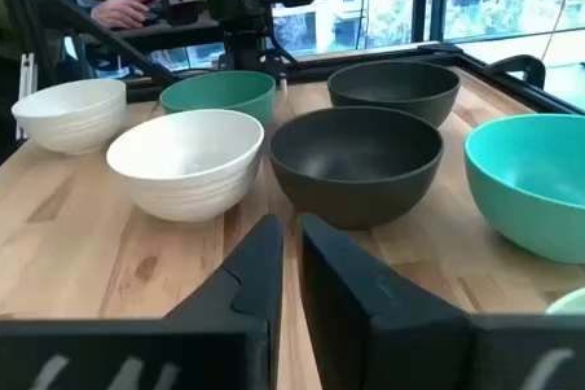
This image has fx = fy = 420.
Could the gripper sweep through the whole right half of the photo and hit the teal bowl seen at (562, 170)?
Yes
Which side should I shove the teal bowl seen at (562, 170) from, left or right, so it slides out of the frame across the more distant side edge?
Right
